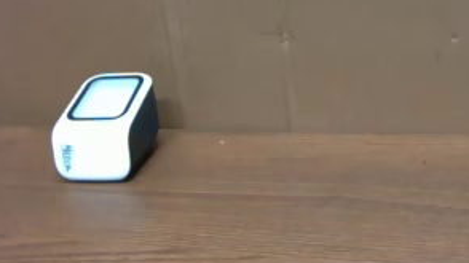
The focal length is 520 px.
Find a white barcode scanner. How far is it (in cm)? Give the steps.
Pixel: (109, 125)
Endpoints: (55, 127), (157, 127)
Apparent size = 157 - 55 = 102 px
Real size ≈ 11.1 cm
Depth = focal length * real size / apparent size = 520 * 11.1 / 102 = 56.6 cm
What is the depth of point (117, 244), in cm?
45.9
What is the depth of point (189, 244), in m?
0.450
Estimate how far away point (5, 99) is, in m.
0.769
